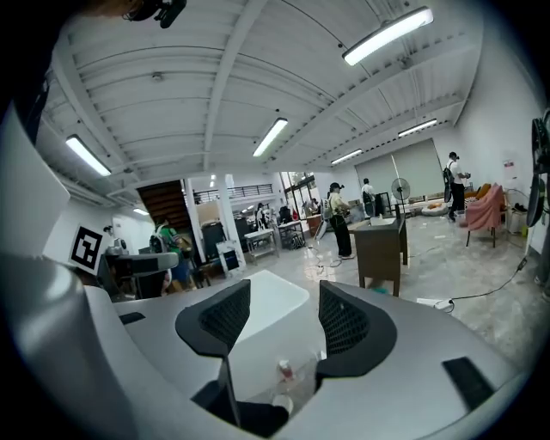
Judge whether pixel (295, 281) lies more than 1 m away from the camera. Reply YES or NO.

YES.

Determine whether pixel (273, 181) or pixel (254, 288) is closer to the camera.

Looking at pixel (273, 181) and pixel (254, 288), the camera sits closer to pixel (254, 288).

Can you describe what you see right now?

I see a wide view of a bright, white-walled workshop with several people standing around, tables, a pink chair and a fan, with my open gripper jaws in the foreground.

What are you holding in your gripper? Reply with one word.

Nothing

Say the depth of the point @ (275, 301).

From the viewpoint of this photo, the point @ (275, 301) is 0.81 m away.

Please compute the straight-line distance between pixel (295, 281) and the point @ (275, 301).

The actual distance between pixel (295, 281) and the point @ (275, 301) is close to 1.36 m.

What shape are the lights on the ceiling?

Long, straight bars

